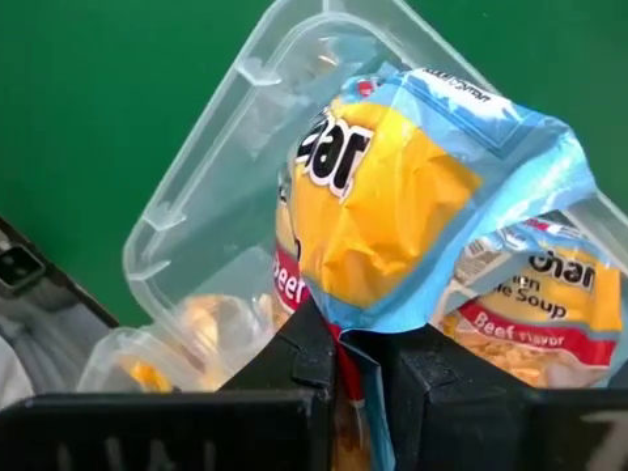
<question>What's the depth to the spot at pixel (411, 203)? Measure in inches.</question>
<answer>3.3 inches</answer>
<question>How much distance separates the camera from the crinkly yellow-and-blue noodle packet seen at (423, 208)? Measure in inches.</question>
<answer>3.3 inches</answer>
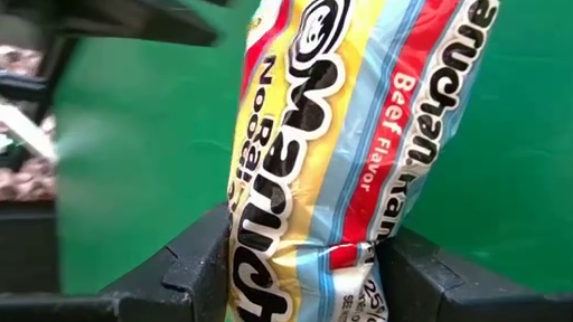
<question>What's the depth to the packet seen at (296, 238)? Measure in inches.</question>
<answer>2.9 inches</answer>
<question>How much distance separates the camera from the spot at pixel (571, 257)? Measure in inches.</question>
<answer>4.1 inches</answer>
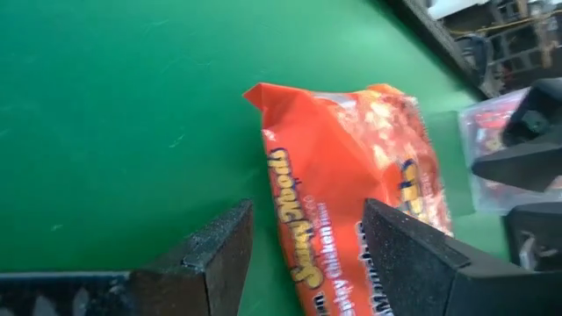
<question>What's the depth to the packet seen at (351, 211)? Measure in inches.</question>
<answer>4.3 inches</answer>
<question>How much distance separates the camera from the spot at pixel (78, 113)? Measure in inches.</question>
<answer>3.1 inches</answer>
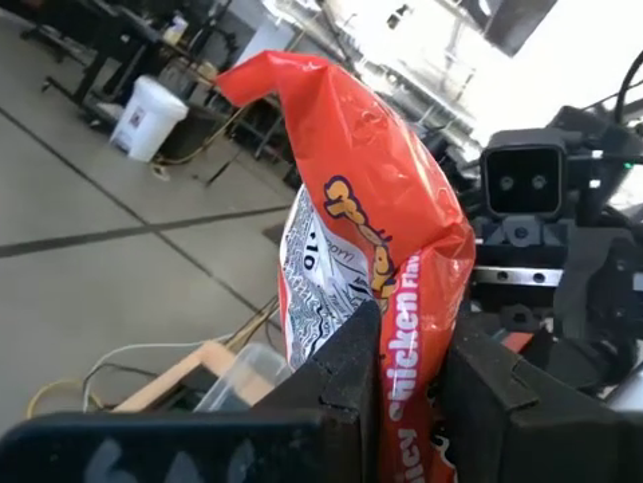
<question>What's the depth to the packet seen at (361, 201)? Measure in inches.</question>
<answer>3.7 inches</answer>
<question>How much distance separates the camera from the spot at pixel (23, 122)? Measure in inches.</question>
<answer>121.5 inches</answer>
